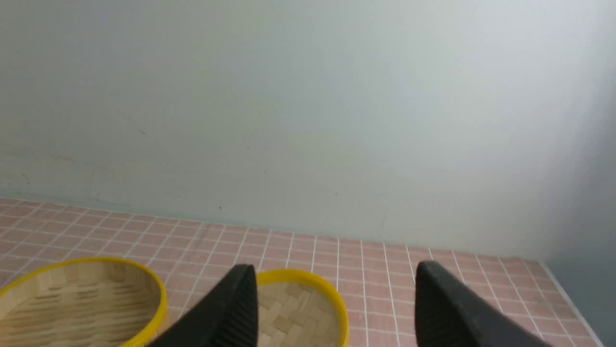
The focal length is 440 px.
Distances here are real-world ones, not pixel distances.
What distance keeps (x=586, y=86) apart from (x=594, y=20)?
0.107 m

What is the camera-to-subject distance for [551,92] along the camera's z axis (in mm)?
763

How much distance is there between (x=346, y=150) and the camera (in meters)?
0.837

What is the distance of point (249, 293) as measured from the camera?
10.5 centimetres

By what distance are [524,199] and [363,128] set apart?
348 mm

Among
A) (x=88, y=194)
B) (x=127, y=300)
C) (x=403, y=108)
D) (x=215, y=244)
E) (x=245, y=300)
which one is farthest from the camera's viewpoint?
(x=88, y=194)

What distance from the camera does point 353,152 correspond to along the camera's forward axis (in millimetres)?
837

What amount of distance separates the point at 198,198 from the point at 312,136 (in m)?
0.278

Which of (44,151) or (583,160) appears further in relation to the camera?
(44,151)

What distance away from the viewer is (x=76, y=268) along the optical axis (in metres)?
0.672

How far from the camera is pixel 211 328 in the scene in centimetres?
8.3

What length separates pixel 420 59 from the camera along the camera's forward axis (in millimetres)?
755

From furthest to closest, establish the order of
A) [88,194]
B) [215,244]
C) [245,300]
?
1. [88,194]
2. [215,244]
3. [245,300]

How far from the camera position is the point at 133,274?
0.679 metres

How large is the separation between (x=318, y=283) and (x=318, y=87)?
35.1 cm

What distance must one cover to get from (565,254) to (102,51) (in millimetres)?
983

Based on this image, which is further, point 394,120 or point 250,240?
point 250,240

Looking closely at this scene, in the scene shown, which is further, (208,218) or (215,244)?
(208,218)

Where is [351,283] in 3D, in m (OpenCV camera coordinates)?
(0.061, 0.183, 0.784)

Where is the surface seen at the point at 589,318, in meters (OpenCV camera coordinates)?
(0.525, 0.266, 0.846)

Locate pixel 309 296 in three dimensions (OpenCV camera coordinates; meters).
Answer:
(-0.012, 0.170, 0.645)

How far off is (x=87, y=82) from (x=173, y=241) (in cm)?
33.6

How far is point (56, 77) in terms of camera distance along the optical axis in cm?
81.9
